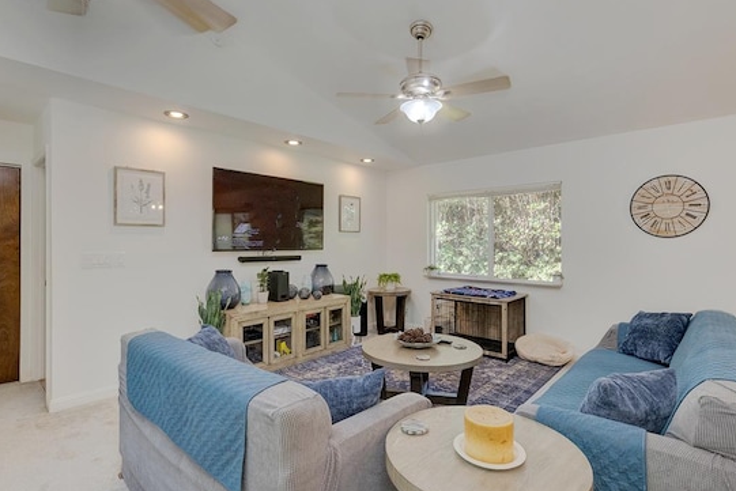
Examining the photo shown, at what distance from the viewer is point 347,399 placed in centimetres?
149

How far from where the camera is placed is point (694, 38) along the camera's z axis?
257 cm

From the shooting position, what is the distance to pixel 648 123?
352 cm

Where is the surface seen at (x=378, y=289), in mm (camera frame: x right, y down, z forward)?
(144, 578, 5165)

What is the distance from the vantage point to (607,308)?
389 centimetres

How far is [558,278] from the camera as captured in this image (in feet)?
13.8

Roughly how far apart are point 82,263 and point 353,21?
2774 millimetres

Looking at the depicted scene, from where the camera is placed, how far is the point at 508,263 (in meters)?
4.63

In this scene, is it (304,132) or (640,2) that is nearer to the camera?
(640,2)

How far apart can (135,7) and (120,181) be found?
129 cm

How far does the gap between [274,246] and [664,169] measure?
3855mm

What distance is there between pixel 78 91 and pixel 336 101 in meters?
2.26

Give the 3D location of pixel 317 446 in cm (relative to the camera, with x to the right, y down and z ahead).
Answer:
(-15, 61, 118)

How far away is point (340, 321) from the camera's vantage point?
4.39 metres

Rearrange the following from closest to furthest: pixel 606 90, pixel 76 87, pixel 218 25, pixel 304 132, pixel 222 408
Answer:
pixel 222 408
pixel 218 25
pixel 76 87
pixel 606 90
pixel 304 132

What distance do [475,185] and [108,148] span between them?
3848 mm

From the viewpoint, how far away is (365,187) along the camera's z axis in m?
5.35

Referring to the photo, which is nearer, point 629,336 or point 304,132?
point 629,336

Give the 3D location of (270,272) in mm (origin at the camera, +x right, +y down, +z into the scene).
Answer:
(-1022, 280, 4014)

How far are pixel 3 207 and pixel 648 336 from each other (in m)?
5.24

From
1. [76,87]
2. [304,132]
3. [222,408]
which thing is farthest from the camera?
[304,132]

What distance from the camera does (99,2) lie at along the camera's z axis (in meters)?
2.55

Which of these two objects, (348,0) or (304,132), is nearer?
(348,0)
